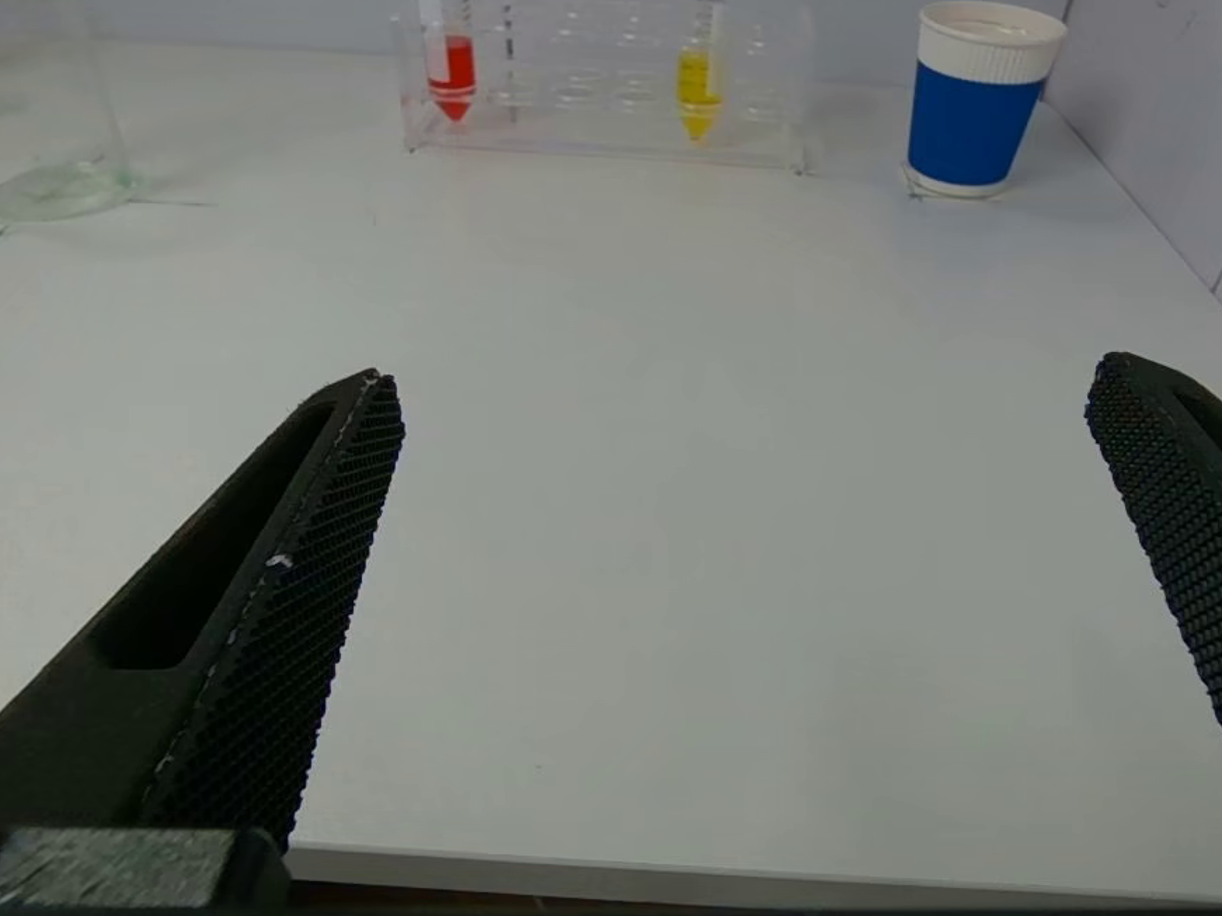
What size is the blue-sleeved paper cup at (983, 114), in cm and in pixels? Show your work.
Actual span ~ 11.0 cm
Edges: (976, 195), (995, 2)
Span in the image = sqrt((995 - 976)**2 + (195 - 2)**2) = 194 px
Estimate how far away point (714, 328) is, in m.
0.394
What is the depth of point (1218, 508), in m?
0.097
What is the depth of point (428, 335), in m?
0.379
